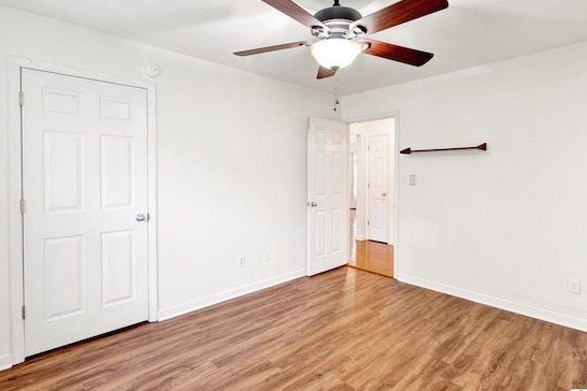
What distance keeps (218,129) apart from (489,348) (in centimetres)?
303

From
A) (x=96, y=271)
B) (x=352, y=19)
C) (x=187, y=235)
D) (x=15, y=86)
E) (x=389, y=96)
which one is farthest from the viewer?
(x=389, y=96)

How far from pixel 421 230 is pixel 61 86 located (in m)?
3.74

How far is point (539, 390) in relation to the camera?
6.50 ft

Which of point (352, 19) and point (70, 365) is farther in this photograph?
point (70, 365)

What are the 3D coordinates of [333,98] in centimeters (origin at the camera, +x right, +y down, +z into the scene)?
(58, -139, 448)

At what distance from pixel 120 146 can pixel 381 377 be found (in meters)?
2.63

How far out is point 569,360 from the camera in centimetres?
229

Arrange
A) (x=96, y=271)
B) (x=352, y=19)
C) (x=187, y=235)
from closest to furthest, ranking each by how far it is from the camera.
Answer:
(x=352, y=19), (x=96, y=271), (x=187, y=235)

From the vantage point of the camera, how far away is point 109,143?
259 cm

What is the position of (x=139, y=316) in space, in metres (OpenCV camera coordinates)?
(-1.36, 1.06, 2.84)

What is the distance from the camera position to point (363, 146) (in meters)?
6.16

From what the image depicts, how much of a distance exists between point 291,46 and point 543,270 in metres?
2.99

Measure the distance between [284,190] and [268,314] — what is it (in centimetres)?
147

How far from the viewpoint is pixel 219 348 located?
2464 millimetres

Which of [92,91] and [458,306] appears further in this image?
[458,306]

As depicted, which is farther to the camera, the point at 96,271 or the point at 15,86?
the point at 96,271

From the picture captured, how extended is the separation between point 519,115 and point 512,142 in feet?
0.84

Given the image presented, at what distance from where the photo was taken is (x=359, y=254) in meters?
5.23

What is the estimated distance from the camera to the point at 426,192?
3693 mm

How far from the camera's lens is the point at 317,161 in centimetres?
410

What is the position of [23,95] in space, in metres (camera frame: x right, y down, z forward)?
(-1.89, -0.71, 2.22)

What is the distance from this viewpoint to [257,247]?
3.66 meters
